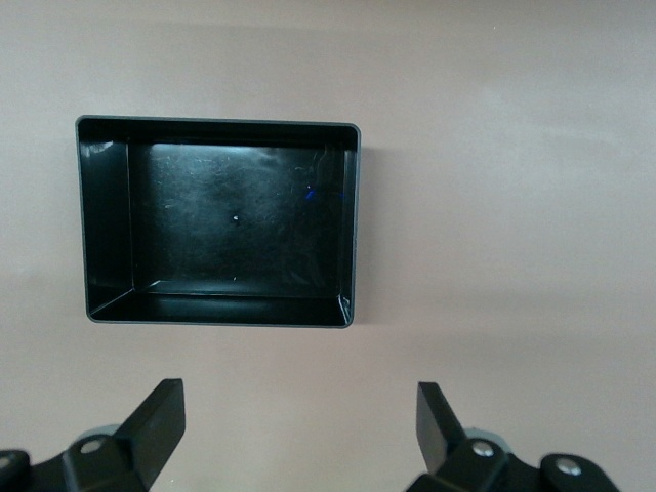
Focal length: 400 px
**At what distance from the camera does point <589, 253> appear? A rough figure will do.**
57 cm.

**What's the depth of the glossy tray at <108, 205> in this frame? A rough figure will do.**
50 cm.

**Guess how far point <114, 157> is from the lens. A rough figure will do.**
51 cm.

